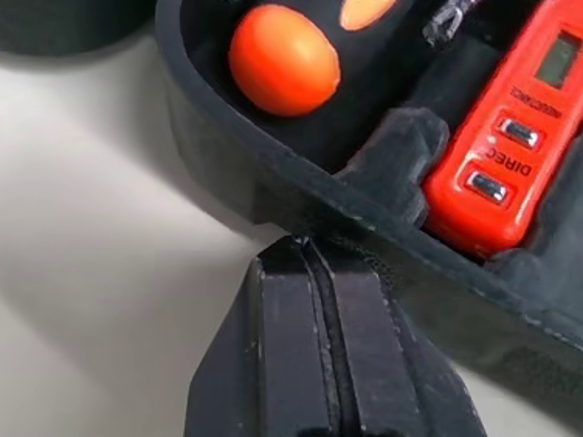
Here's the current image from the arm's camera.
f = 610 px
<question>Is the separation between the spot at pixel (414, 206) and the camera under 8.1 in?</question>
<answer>yes</answer>
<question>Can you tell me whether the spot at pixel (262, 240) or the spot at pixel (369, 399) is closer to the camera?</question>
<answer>the spot at pixel (369, 399)</answer>
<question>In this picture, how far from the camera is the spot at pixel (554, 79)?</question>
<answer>approx. 4.4 in</answer>
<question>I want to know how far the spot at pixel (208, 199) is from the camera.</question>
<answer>approx. 4.4 in</answer>
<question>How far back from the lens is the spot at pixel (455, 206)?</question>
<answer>approx. 3.9 in</answer>
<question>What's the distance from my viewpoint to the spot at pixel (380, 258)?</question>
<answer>approx. 3.5 in</answer>
